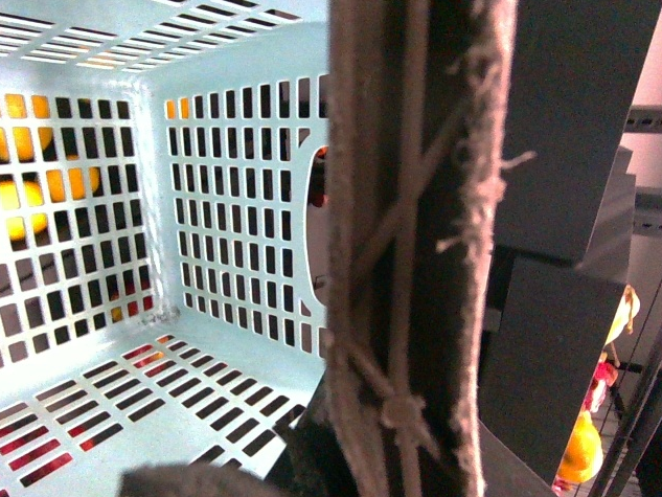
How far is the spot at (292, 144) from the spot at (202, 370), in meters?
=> 0.183
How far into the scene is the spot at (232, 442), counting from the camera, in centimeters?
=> 25.9
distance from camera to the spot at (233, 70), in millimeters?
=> 277
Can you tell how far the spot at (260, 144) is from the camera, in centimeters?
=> 29.1
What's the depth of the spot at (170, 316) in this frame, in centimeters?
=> 37.4
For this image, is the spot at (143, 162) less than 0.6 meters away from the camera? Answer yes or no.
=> Yes
